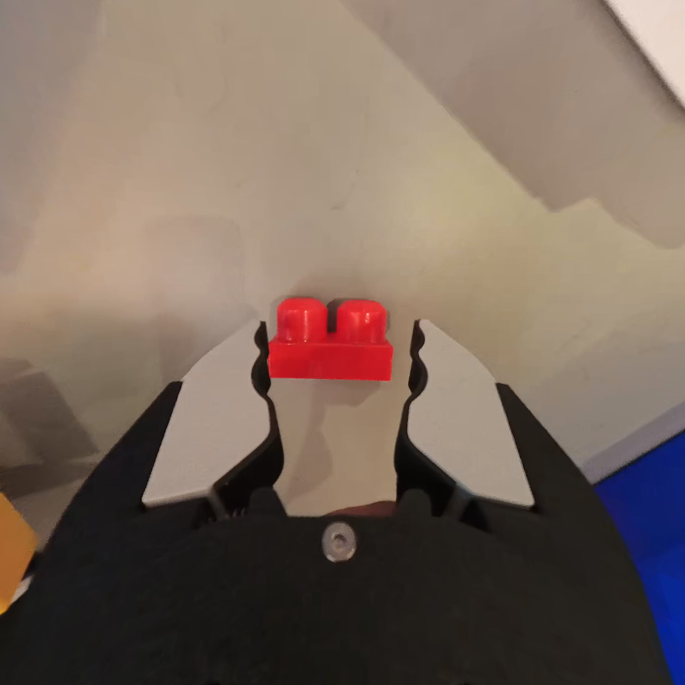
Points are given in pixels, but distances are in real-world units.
Give an estimate of the distance between the spot at pixel x=141, y=363 and the spot at pixel x=485, y=288.
Roughly 21.2 centimetres in a straight line.
Give an estimate of the distance between the spot at pixel x=245, y=476 and the spot at pixel x=491, y=308.
Roughly 16.1 centimetres in a straight line.
Give an estimate of the distance between the spot at pixel x=629, y=217 and the spot at pixel x=90, y=405.
Roughly 33.9 centimetres in a straight line.
Range to the spot at pixel x=485, y=288?
It's roughly 16.7 centimetres from the lens.
